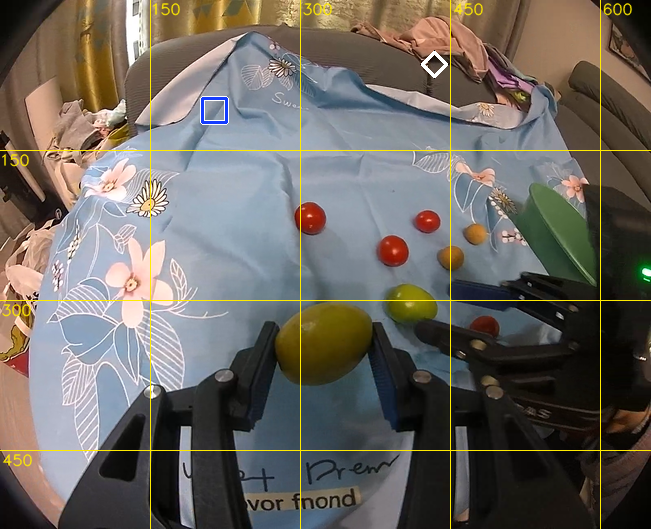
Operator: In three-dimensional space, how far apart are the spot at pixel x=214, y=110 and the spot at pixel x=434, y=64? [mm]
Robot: 591 mm
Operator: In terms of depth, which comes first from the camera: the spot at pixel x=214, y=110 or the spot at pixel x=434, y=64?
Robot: the spot at pixel x=214, y=110
